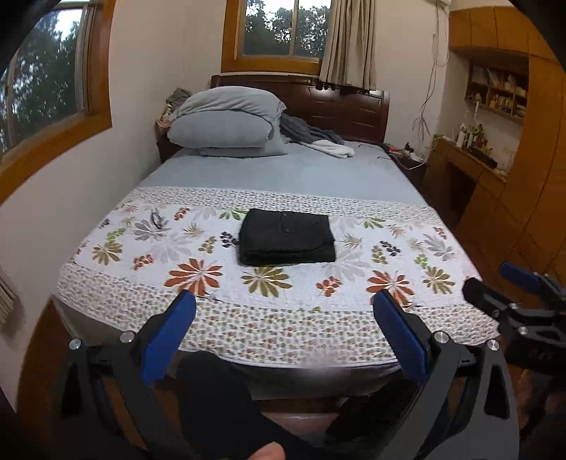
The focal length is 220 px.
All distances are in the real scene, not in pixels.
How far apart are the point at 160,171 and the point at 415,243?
154.4 cm

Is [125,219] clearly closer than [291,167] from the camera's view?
Yes

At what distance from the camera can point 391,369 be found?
474 mm

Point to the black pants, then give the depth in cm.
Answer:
(287,237), 72.1 cm

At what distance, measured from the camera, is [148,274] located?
0.600m

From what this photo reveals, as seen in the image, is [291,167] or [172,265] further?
[291,167]

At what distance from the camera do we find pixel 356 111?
1.899m

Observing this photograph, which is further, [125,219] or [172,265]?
[125,219]

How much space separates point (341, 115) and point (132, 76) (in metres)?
2.093

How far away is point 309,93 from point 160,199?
5.764 feet

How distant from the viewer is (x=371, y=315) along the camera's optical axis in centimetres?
56.9

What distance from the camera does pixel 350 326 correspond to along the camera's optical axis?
0.546m

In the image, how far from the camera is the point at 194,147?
1.390 m

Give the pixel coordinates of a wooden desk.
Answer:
(470,167)

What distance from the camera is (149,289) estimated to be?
555 mm

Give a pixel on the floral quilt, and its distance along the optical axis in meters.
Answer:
[176,254], 0.692 meters

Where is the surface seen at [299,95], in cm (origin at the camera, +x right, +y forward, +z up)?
(15.2, 187.3, 139.3)

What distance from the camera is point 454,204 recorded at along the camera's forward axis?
6.673 ft

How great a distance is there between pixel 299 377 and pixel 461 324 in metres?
0.561

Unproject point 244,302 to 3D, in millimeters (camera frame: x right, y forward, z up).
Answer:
(-112, 581, -192)
